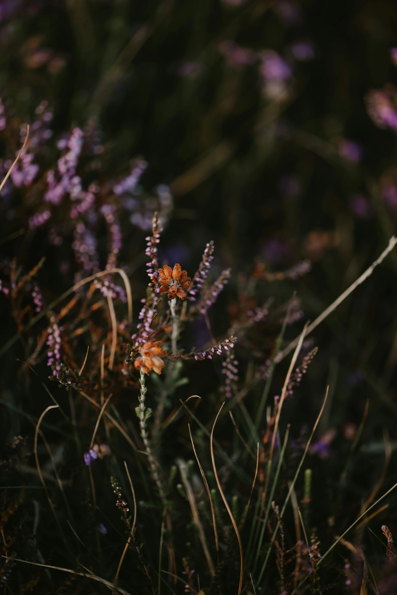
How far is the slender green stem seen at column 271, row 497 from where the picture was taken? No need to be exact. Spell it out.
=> eleven inches
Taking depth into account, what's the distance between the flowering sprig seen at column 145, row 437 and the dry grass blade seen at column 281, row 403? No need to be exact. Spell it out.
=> three inches
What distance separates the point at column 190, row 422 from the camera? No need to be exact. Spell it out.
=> thirteen inches
